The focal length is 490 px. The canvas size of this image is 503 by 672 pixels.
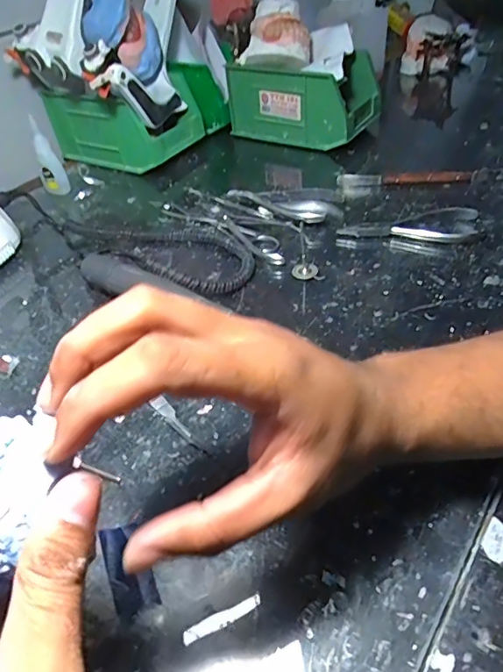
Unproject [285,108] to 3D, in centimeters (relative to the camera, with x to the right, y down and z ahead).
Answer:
(4.1, -27.4, 59.2)

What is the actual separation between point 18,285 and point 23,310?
0.043 metres

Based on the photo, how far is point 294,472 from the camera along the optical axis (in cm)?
18.4

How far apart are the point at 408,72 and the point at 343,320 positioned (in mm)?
608

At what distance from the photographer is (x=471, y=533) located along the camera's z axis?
0.249 meters

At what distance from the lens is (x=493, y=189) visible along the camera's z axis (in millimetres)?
498

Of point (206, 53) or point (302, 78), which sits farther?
point (206, 53)

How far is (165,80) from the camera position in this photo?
58.1 centimetres

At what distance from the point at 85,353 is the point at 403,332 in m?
0.252

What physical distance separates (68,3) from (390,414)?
1.661 feet

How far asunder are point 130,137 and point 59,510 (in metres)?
0.504

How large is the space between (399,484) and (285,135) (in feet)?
1.567

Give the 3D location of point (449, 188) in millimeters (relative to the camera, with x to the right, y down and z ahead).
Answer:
(200, -149, 496)

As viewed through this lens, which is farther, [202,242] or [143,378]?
[202,242]

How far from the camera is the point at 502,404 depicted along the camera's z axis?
8.94 inches

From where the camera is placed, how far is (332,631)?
0.728 ft

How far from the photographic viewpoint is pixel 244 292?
0.408 metres

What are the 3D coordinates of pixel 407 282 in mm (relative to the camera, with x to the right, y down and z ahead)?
(125, -43, 396)

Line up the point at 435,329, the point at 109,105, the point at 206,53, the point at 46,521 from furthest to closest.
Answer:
the point at 206,53, the point at 109,105, the point at 435,329, the point at 46,521

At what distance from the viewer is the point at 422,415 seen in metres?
0.220

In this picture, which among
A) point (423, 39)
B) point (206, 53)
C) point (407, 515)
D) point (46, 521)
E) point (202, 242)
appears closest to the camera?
point (46, 521)

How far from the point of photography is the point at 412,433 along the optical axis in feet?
0.718

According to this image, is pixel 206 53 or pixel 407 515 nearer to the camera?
pixel 407 515
